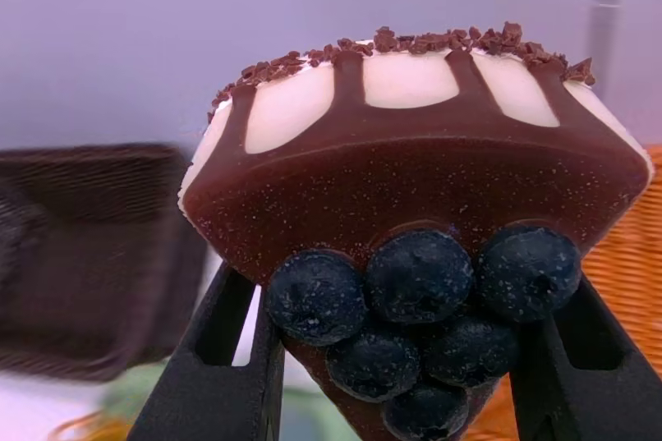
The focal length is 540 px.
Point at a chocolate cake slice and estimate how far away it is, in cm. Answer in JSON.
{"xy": [419, 170], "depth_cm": 8.1}
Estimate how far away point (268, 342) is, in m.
0.095
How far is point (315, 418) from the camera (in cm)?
41.0
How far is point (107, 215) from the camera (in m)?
0.559
